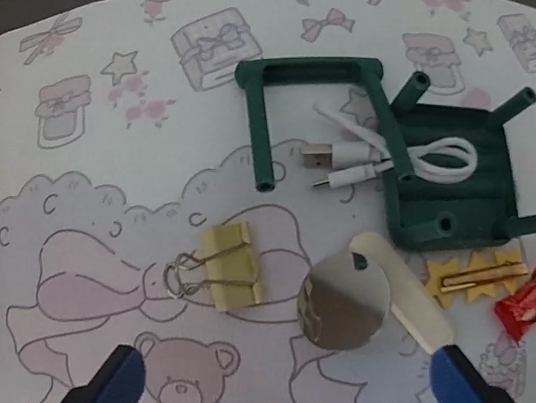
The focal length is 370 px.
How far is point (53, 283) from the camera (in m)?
0.14
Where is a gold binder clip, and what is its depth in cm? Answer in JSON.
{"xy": [228, 267], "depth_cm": 13.6}
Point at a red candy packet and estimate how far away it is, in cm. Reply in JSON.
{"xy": [535, 297], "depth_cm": 13.9}
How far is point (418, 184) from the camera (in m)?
0.15
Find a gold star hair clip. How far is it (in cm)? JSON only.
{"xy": [472, 276], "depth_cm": 14.6}
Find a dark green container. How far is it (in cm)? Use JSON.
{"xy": [454, 201], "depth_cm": 15.2}
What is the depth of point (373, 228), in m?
0.15
